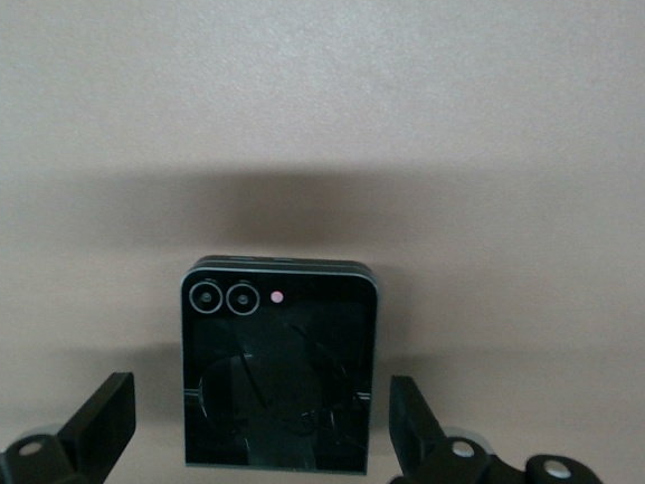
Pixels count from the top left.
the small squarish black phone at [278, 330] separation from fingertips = 0.026 metres.
